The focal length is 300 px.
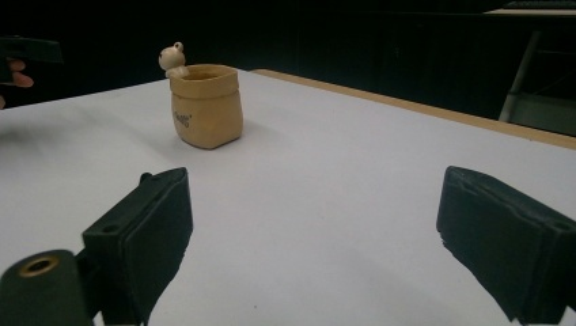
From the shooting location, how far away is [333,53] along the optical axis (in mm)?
1426

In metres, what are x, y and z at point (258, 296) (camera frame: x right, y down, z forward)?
(-0.016, 0.077, 0.168)

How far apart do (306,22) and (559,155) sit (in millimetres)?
1270

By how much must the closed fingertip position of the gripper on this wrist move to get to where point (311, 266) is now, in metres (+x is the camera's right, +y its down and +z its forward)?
(0.007, 0.060, 0.075)

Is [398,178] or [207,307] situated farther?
[398,178]

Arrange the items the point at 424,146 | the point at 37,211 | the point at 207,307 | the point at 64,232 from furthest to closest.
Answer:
the point at 424,146, the point at 37,211, the point at 64,232, the point at 207,307

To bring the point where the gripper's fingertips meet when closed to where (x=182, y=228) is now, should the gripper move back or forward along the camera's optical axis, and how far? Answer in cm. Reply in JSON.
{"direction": "back", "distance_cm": 2.8}

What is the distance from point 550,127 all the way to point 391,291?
1661 mm

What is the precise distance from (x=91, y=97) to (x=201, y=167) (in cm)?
33.5

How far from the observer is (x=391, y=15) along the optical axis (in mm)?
1189

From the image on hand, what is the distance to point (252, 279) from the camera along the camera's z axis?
179 millimetres

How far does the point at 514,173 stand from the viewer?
0.278 m

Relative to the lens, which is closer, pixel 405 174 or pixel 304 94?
pixel 405 174

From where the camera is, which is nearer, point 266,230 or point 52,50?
point 266,230

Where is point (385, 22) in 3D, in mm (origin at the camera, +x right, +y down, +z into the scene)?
(424, -610, 1276)

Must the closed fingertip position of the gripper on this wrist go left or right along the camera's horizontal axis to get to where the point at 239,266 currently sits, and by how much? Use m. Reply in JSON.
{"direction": "left", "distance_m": 0.039}

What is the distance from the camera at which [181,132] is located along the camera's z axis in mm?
332

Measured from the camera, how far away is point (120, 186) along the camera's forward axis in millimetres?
266

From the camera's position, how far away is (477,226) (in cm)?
7.7

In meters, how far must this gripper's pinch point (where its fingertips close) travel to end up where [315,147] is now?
0.221

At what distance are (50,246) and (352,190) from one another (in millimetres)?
230

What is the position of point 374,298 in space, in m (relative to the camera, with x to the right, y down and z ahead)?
(0.049, 0.077, 0.167)

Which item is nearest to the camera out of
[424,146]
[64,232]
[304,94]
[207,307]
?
[207,307]

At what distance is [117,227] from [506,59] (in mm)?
1690

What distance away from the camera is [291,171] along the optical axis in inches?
11.31

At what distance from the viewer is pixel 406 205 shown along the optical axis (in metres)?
0.239
